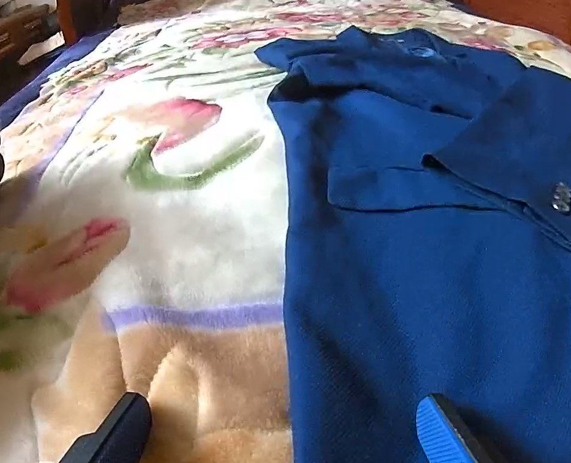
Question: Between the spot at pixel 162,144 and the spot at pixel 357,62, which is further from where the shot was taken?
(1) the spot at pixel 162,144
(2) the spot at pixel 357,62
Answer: (2)

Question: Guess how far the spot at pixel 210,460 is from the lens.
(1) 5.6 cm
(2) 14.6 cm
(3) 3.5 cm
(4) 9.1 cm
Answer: (4)

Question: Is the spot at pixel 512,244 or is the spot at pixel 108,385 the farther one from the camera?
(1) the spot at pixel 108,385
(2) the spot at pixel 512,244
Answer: (2)

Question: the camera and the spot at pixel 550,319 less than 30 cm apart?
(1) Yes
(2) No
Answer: (1)

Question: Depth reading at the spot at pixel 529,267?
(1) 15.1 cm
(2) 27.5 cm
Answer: (1)

